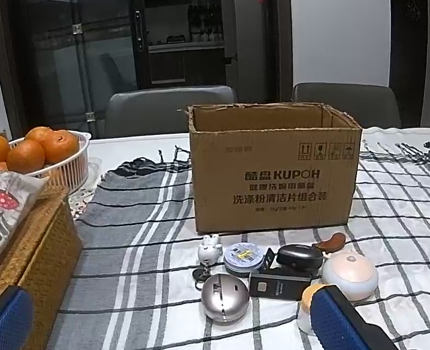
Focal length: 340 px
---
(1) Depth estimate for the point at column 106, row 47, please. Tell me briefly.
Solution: 1612 millimetres, roughly.
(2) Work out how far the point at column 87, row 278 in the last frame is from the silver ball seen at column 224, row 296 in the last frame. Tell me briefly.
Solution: Roughly 180 millimetres.
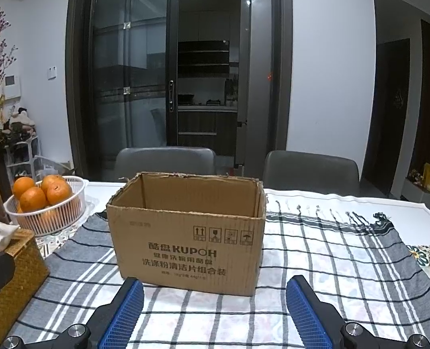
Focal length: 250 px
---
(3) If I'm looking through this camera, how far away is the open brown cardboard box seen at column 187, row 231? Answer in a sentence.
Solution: I'd say 326 millimetres.
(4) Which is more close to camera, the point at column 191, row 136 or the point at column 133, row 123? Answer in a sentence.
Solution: Pretty sure it's the point at column 133, row 123.
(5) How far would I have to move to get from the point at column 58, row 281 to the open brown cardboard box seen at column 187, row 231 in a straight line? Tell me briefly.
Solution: About 283 millimetres.
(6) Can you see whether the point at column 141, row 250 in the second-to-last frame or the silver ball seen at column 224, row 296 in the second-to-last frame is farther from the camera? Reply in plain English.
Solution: Farther: the point at column 141, row 250 in the second-to-last frame
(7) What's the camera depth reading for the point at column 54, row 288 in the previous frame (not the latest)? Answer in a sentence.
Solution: I'd say 328 millimetres.
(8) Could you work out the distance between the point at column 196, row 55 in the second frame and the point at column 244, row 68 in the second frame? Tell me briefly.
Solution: Somewhere around 2039 millimetres.
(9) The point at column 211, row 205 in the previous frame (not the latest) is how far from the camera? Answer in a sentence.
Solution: It's 451 millimetres away.
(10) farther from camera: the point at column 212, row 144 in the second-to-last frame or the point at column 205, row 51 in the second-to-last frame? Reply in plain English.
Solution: Looks like the point at column 205, row 51 in the second-to-last frame.
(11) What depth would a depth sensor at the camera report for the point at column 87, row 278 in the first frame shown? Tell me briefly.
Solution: 387 millimetres from the camera.
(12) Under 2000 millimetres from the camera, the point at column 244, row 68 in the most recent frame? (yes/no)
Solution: yes
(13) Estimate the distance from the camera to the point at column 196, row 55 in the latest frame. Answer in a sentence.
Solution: It's 3346 millimetres away.
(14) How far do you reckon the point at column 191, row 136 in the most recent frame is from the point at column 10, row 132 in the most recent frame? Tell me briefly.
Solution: Estimated: 2489 millimetres.
